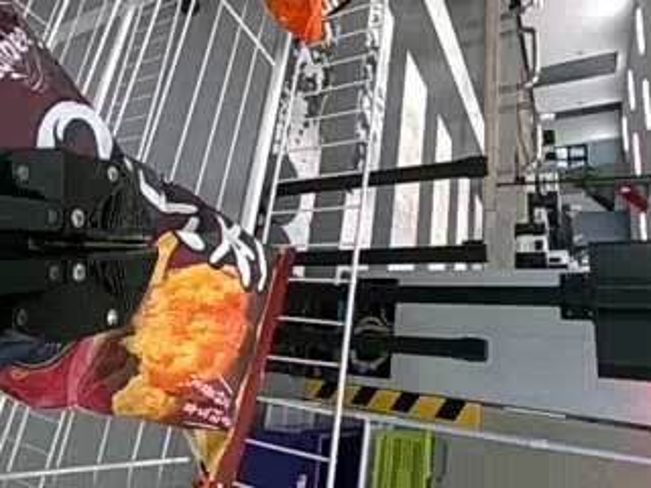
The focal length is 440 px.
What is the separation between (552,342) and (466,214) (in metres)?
3.86

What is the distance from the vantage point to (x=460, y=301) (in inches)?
46.39

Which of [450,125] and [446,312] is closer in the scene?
[446,312]

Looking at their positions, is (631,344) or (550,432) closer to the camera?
(631,344)

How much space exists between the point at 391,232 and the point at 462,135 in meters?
2.68

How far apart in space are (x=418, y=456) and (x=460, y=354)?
40.6cm

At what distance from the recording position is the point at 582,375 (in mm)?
1655

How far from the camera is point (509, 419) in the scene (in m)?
1.72

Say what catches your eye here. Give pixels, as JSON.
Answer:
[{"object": "maroon bag", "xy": [192, 336]}]

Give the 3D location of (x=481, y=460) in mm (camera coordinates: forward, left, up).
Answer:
(1694, -586, -820)

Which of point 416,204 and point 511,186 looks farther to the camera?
point 511,186

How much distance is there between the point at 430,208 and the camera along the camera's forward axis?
4087mm

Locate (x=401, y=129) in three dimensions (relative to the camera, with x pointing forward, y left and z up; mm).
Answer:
(3486, -591, 900)

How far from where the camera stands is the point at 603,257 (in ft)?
3.57

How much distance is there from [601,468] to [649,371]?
685 mm

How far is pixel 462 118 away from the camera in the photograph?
5.36 m

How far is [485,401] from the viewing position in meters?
1.78

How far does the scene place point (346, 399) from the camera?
79.44 inches
